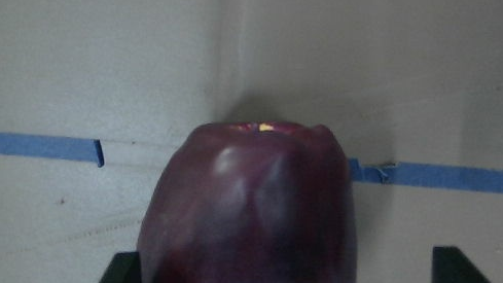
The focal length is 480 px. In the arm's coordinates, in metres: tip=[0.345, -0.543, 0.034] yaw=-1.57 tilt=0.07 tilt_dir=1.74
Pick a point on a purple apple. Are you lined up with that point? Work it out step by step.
Purple apple: at (247, 239)
Spot straight below the gripper: (283, 260)
Gap right in the image ≈ -0.011 m
Gap up in the image ≈ 0.016 m
Image right, in the arm's axes = (cos(yaw), sin(yaw)) = (cos(-1.57), sin(-1.57)) = (0.001, -1.000)
Image up, in the arm's axes = (-sin(yaw), cos(yaw)) = (1.000, 0.001)
Move = gap right × image right + gap up × image up = -0.011 × (0.001, -1.000) + 0.016 × (1.000, 0.001) = (0.016, 0.011) m
Target = tip + move = (0.345, -0.543) + (0.016, 0.011) = (0.361, -0.532) m
Length of the move = √(0.016² + 0.011²) = 0.019 m
Lined up (within 0.02 m)? 0.019 < 0.02, so yes
